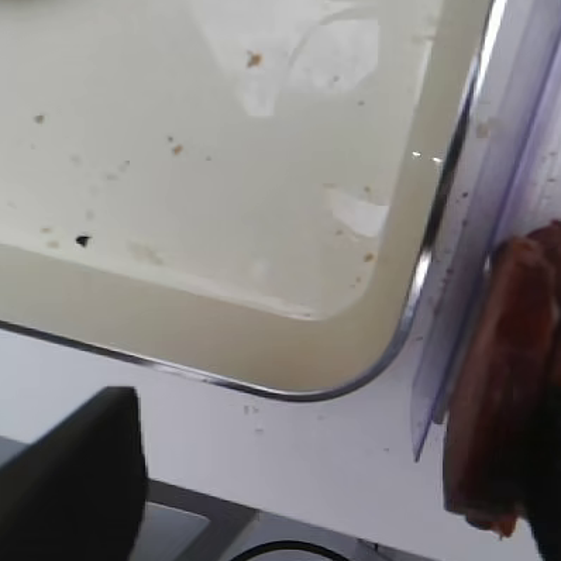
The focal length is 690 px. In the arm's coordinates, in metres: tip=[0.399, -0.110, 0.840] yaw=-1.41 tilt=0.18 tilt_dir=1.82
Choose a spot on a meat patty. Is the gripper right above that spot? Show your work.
Meat patty: at (503, 371)
Spot straight below the gripper: (379, 277)
Gap right in the image: about 0.028 m
Gap up in the image: about 0.013 m (measured parallel to the ground, though from here the point appears below the landing spot)
Image right, in the arm's axes = (cos(yaw), sin(yaw)) = (cos(-1.41), sin(-1.41)) = (0.160, -0.987)
Image up, in the arm's axes = (-sin(yaw), cos(yaw)) = (0.987, 0.160)
Move = gap right * image right + gap up * image up = 0.028 * (0.160, -0.987) + 0.013 * (0.987, 0.160) = (0.017, -0.026) m
Goal = tip + move = (0.399, -0.110) + (0.017, -0.026) = (0.416, -0.136) m
Length of the move = sqrt(0.017^2 + (-0.026)^2) = 0.031 m
Lined up (within 0.02 m)? 0.031 >= 0.02, so no
